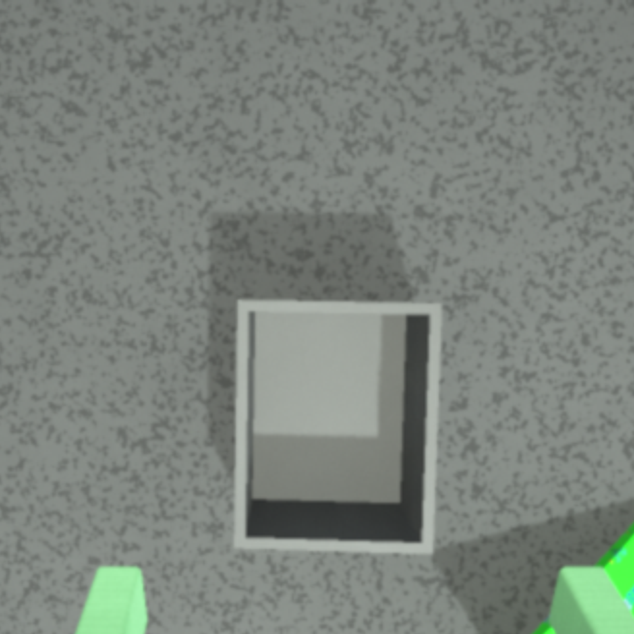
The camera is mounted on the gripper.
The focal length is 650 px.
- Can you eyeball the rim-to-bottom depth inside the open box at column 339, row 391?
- Around 2.1 inches.
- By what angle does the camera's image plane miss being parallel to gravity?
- Around 87 deg.
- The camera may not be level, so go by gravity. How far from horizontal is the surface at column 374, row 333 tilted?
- Around 0 deg.
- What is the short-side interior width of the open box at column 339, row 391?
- Around 2.9 inches.
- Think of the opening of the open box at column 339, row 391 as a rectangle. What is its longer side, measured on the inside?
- Around 3.7 inches.
